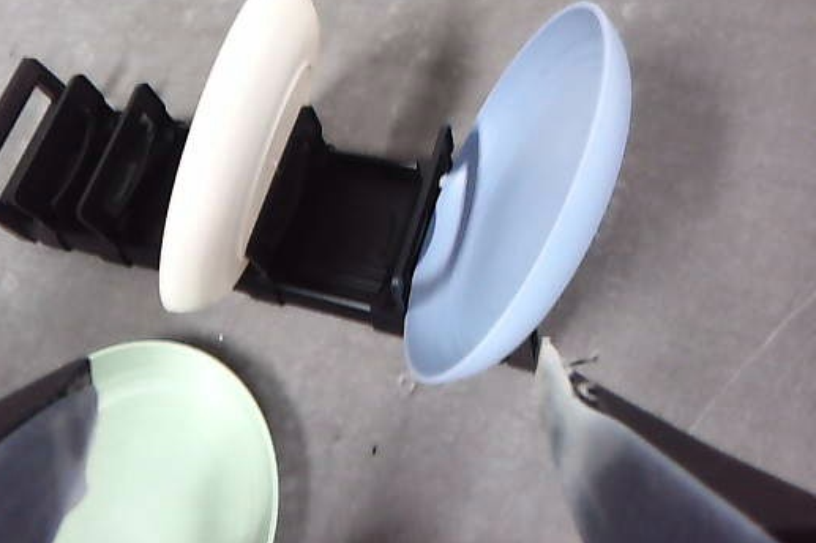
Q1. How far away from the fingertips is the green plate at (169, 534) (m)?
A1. About 0.346 m straight-line.

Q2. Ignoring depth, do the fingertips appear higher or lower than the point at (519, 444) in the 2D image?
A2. In the 2D image, the fingertips appear higher than the point at (519, 444).

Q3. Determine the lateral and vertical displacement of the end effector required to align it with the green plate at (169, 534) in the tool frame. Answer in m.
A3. It's 0.092 m to the left and 0.248 m down in the gripper's frame.

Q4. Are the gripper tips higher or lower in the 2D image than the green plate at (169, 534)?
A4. The gripper tips are higher in the 2D image.

